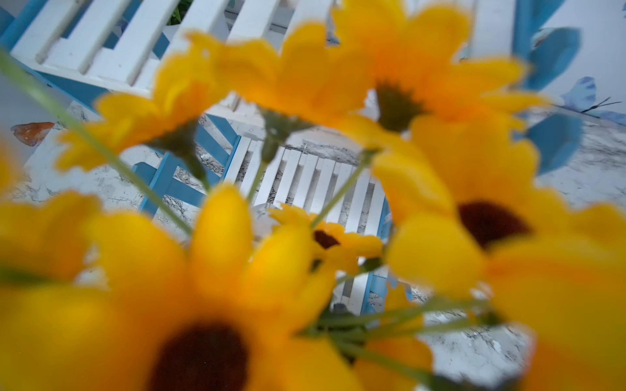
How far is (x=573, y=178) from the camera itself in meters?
0.36

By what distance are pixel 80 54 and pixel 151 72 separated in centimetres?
3.9

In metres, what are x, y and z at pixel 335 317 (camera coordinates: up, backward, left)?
(-0.044, -0.084, -0.008)

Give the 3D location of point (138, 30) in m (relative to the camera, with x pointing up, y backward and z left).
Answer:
(0.088, -0.125, 0.101)

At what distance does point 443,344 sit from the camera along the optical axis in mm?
314

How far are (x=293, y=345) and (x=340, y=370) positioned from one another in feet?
0.05

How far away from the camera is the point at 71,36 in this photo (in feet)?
0.41

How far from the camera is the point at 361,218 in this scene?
0.36 meters

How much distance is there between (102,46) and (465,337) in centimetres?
47.3

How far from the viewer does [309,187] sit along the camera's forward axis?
14.68 inches

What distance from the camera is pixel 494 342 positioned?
311 millimetres

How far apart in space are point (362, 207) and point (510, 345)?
274mm

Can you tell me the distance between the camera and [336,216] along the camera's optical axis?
35.5 centimetres

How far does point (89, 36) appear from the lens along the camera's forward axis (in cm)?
12.3

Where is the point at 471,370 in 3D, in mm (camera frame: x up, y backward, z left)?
(-230, -304, -219)

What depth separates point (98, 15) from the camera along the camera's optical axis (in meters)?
0.13
